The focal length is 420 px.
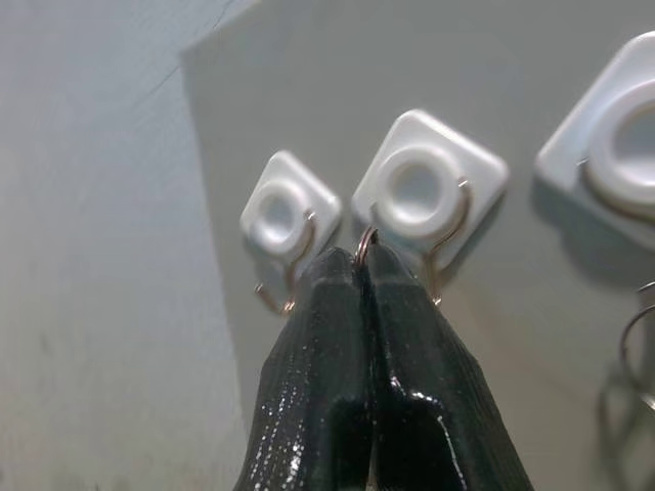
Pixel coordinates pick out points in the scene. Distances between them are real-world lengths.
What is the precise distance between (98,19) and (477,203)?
23.7 centimetres

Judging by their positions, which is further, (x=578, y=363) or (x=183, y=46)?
(x=183, y=46)

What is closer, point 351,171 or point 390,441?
point 390,441

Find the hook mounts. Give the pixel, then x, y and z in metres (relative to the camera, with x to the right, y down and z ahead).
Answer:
(425, 190), at (0.029, -0.015, 0.123)

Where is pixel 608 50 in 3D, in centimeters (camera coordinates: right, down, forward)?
(6.6, -4.5, 9.8)

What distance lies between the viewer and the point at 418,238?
12.8 cm

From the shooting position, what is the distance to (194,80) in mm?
192

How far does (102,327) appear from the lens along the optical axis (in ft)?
0.916

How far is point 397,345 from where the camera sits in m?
0.064

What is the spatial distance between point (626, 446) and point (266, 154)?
5.83 inches

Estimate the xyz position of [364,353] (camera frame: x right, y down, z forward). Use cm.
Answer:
(0.6, 1.7, 6.4)

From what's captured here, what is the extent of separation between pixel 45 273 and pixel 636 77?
38.3 cm

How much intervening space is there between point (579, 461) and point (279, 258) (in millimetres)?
116

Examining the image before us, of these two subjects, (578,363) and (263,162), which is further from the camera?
(263,162)

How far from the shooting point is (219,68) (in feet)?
0.593

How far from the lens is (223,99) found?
7.19 inches

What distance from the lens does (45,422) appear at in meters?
0.360

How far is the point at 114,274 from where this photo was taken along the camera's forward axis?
0.262 meters
